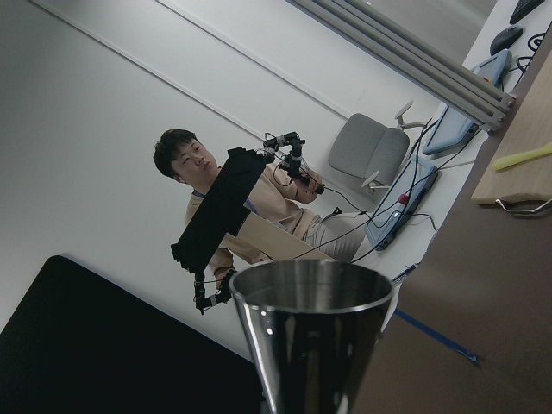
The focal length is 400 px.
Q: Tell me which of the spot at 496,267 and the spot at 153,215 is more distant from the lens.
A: The spot at 153,215 is the farther one.
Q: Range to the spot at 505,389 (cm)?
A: Close to 40 centimetres.
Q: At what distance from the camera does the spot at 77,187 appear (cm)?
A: The spot at 77,187 sits about 248 centimetres away.
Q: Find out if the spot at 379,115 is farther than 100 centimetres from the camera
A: Yes
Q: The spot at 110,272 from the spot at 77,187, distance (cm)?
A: Roughly 57 centimetres in a straight line.
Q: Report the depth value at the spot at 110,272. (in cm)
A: The depth is 246 centimetres.
